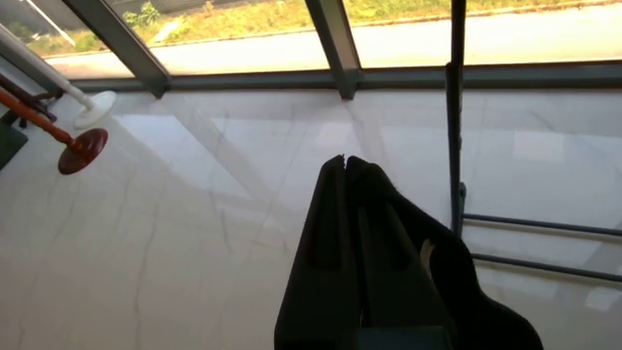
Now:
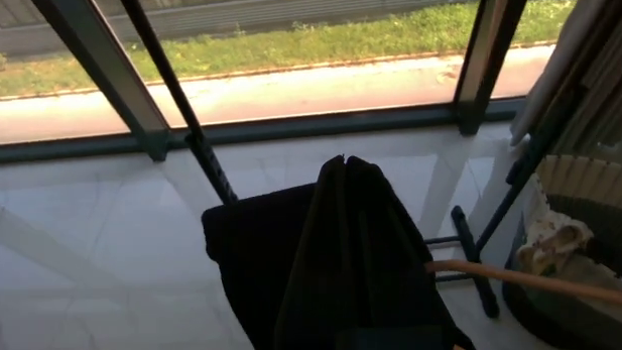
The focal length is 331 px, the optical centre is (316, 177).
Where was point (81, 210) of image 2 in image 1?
[279, 135]
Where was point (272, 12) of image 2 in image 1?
out of view
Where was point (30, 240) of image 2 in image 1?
[242, 154]
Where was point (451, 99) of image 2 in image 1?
out of view
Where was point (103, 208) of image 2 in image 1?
[297, 136]
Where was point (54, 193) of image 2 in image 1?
[259, 118]
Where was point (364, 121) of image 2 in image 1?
[592, 76]
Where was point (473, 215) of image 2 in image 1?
out of view
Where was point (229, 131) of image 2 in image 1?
[419, 76]
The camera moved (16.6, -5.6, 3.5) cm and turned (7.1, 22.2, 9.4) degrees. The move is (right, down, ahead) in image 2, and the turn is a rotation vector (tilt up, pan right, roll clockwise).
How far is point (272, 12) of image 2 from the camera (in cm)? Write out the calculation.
Match in image 1: out of view, so can't triangulate
Depth ≈ 97.1 cm
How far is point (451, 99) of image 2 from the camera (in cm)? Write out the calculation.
Match in image 1: out of view, so can't triangulate
Depth ≈ 123.0 cm
